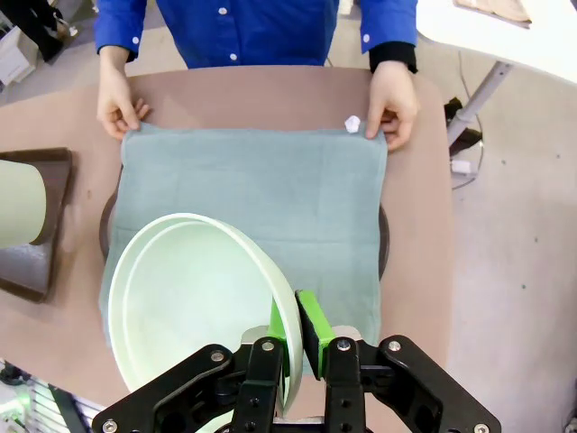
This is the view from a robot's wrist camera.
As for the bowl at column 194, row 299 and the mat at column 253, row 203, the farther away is the mat.
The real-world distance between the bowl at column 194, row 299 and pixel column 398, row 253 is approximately 33 centimeters.
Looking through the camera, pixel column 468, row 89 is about 142 centimeters away.
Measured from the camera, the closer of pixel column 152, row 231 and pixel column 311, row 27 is pixel column 152, row 231.
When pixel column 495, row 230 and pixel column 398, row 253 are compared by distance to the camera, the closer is pixel column 398, row 253.
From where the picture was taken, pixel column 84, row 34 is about 173 centimeters away.
